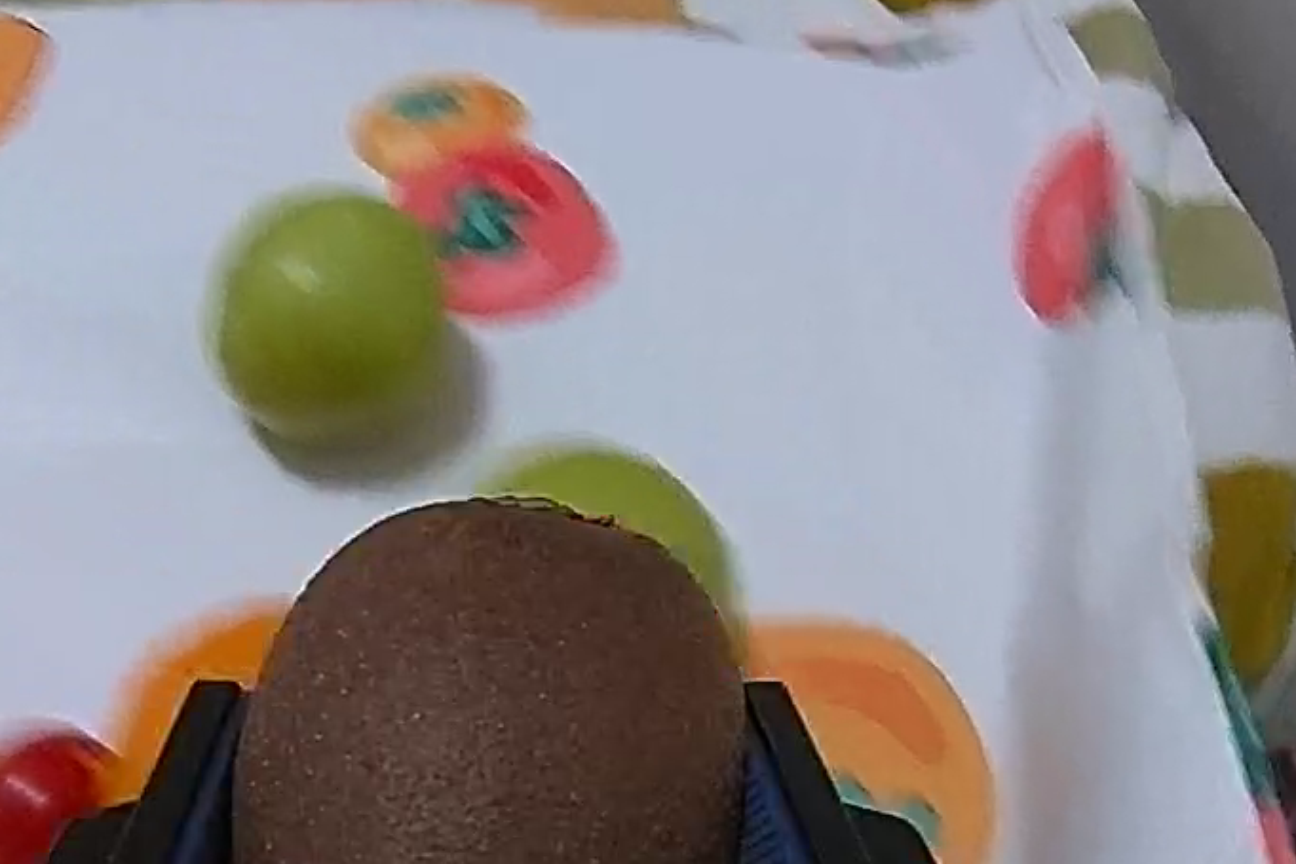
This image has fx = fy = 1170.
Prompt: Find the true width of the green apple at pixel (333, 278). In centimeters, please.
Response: 4.8 centimeters.

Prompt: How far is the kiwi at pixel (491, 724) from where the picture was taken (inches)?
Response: 3.7 inches.

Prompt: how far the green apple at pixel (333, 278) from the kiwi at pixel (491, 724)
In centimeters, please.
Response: 14.6 centimeters.

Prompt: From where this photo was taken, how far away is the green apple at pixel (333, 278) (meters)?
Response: 0.228 meters.

